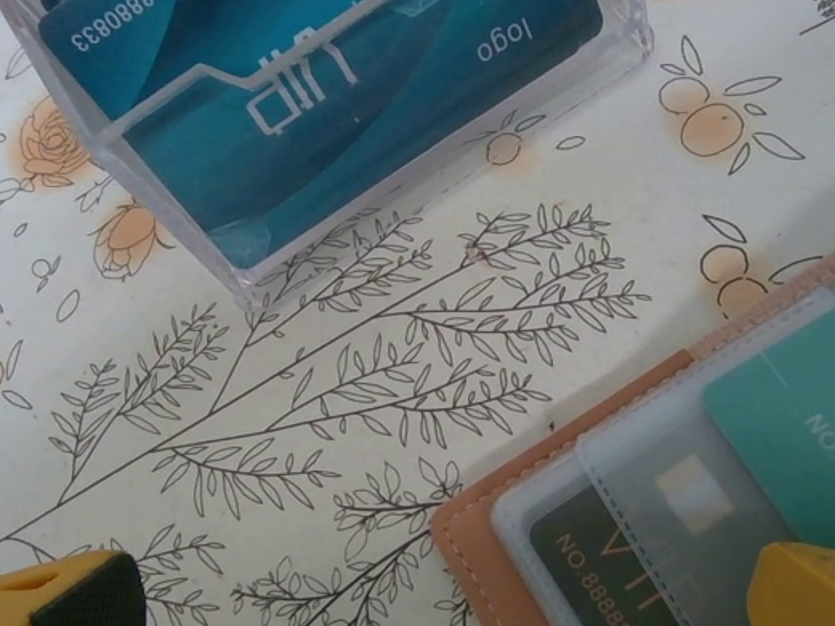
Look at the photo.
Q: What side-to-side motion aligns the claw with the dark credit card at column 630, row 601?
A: 1.2 in to the right.
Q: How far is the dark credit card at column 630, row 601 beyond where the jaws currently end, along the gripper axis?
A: 0.2 in.
